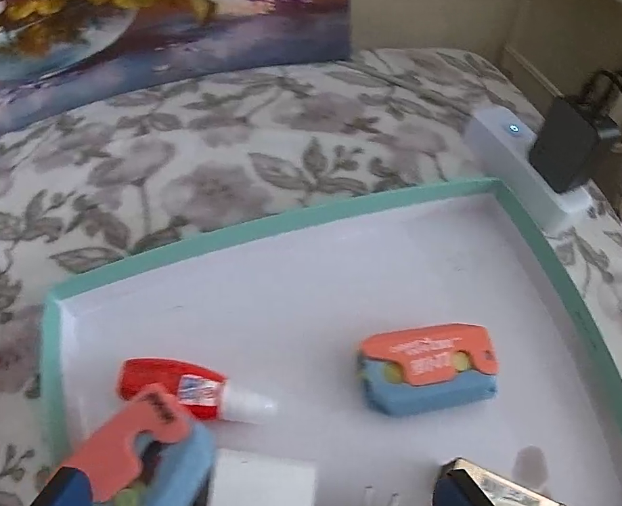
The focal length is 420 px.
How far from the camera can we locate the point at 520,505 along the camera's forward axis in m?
0.145

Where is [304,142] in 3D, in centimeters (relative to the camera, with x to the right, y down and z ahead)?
(-0.3, -8.6, 31.4)

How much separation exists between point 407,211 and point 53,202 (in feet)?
0.838

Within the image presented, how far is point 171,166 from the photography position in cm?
29.6

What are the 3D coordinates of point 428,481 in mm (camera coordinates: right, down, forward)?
(60, 106, 173)

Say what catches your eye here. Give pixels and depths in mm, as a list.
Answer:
- gold lighter (522, 496): 151 mm
- teal-rimmed tray (577, 309): 214 mm
- orange-blue knife toy (428, 370): 186 mm
- stacked orange-blue toy (147, 469): 133 mm
- red glue bottle (194, 392): 174 mm
- white charger (262, 502): 139 mm

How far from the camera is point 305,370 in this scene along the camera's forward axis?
0.204 metres

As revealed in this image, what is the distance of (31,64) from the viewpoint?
308mm

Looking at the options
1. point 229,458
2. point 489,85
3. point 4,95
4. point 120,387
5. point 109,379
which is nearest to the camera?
point 229,458

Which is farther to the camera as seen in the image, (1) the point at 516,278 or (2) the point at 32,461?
(1) the point at 516,278

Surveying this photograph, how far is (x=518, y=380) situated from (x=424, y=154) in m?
0.183

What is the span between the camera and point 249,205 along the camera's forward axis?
0.273 m

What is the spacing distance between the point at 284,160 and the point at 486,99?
0.785 feet

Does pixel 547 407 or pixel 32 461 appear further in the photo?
pixel 547 407

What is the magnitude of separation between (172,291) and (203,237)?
0.126 feet

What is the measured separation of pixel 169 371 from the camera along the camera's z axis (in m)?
0.180

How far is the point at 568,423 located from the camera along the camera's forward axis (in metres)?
0.193

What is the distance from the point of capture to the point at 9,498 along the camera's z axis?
0.150m
